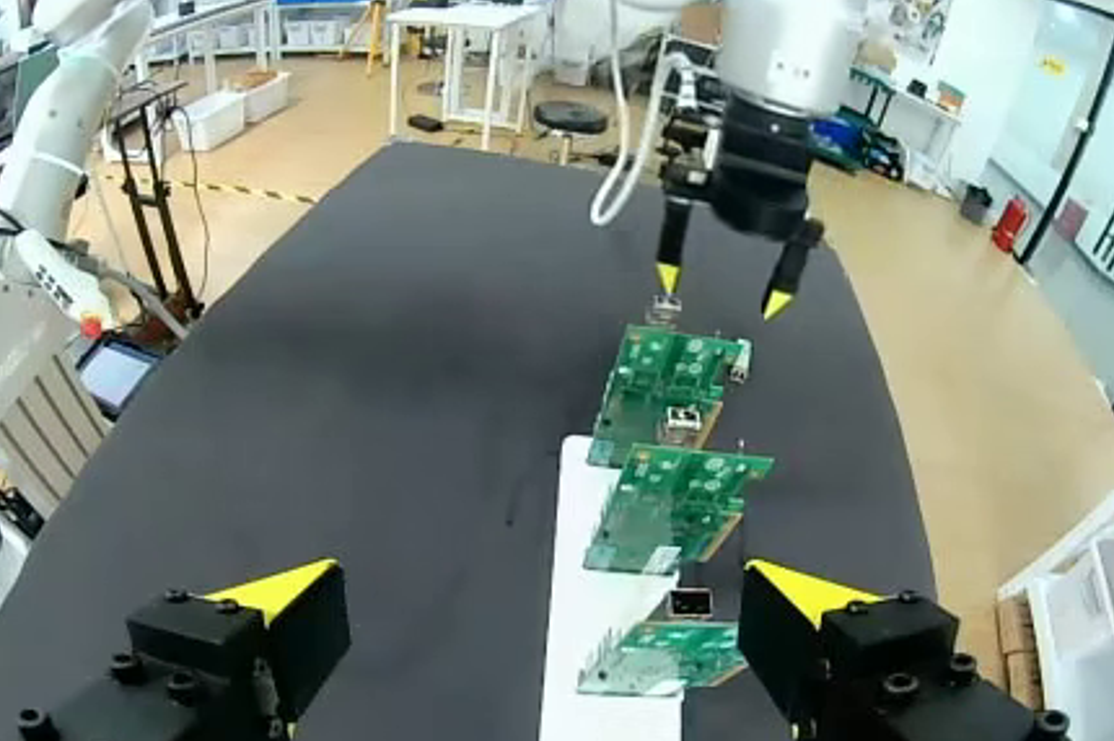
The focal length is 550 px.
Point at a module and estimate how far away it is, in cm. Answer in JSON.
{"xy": [654, 384], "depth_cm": 30.2}
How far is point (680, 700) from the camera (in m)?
0.276
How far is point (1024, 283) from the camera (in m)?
2.823
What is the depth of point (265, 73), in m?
2.754
